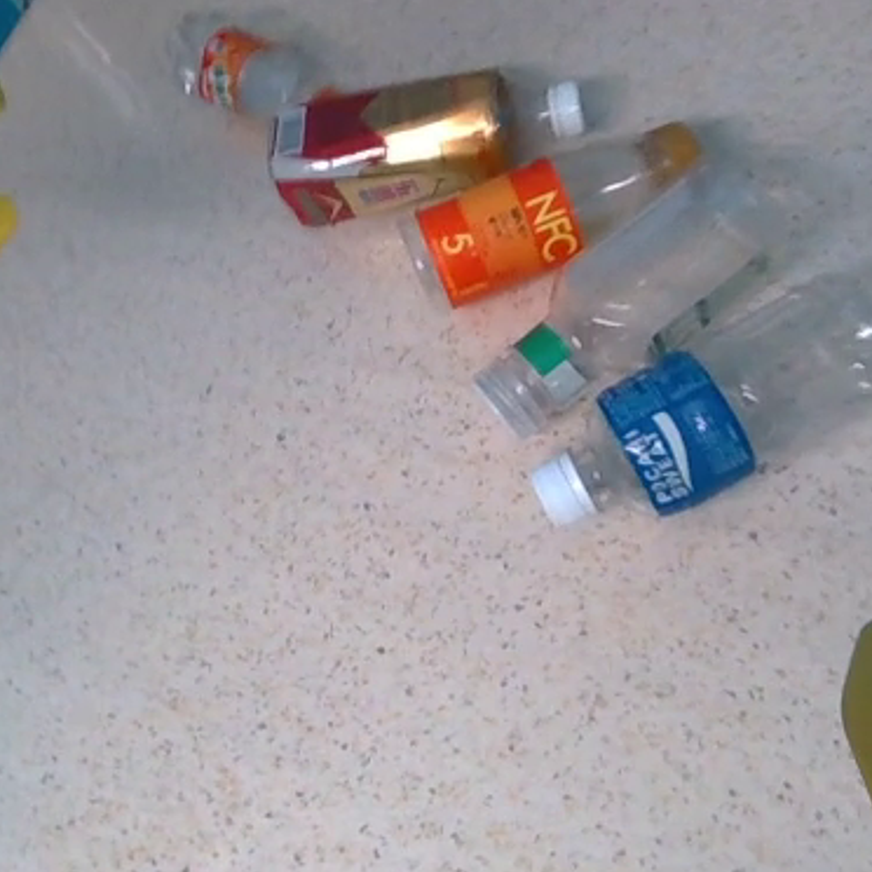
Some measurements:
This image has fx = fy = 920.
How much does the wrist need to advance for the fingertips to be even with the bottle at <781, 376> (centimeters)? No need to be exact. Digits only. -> 28
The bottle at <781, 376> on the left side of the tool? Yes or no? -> no
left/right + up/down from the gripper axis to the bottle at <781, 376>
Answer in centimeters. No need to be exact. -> 17 right, 12 down
